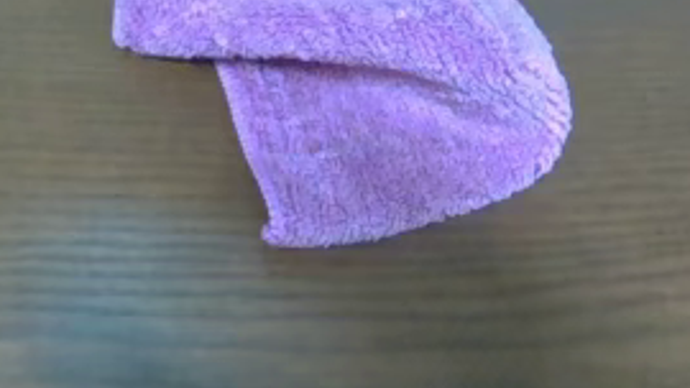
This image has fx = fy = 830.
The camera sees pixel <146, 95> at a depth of 252 mm.
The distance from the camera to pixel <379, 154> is 233 mm.
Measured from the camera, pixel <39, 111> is 239 mm away.
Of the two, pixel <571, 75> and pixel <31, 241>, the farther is pixel <571, 75>.
